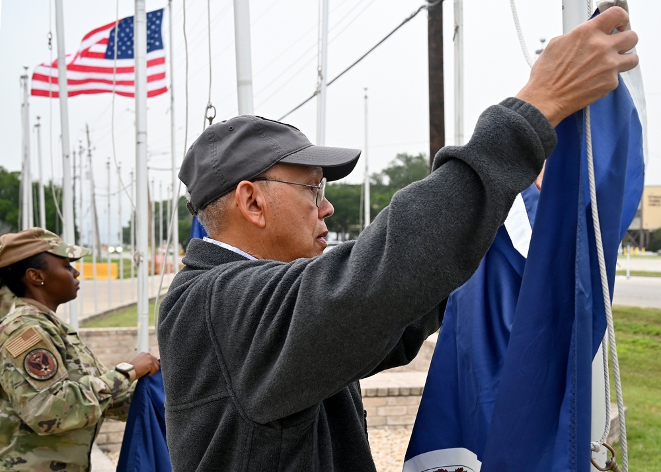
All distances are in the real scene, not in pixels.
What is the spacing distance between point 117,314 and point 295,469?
58.6 feet

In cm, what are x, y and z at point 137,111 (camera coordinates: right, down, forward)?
(-169, -109, 564)

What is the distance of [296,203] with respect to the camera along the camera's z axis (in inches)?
61.6

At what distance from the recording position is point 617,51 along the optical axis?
44.9 inches

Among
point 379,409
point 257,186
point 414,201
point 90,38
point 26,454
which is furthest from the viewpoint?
point 90,38

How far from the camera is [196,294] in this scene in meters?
1.39

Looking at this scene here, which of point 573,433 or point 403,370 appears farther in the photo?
point 403,370

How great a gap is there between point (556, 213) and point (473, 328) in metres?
0.44

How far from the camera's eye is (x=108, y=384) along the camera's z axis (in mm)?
3203

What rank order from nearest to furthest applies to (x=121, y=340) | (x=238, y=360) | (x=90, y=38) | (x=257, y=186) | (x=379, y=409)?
1. (x=238, y=360)
2. (x=257, y=186)
3. (x=379, y=409)
4. (x=90, y=38)
5. (x=121, y=340)

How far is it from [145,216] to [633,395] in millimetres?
6001

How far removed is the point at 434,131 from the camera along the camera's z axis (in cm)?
681

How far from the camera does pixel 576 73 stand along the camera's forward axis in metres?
1.13

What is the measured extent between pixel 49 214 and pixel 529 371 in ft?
174

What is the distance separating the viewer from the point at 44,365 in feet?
9.70

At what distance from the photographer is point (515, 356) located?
1277 mm

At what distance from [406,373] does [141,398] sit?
529 centimetres

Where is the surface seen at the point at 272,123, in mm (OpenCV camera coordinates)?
(-143, -276, 1576)

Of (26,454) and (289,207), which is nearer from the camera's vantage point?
(289,207)

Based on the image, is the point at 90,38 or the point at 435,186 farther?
the point at 90,38

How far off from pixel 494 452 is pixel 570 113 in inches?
26.3

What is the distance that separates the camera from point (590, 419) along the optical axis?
1.20 meters

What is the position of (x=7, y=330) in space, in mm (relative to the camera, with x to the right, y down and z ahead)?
(-1507, 443, 3008)
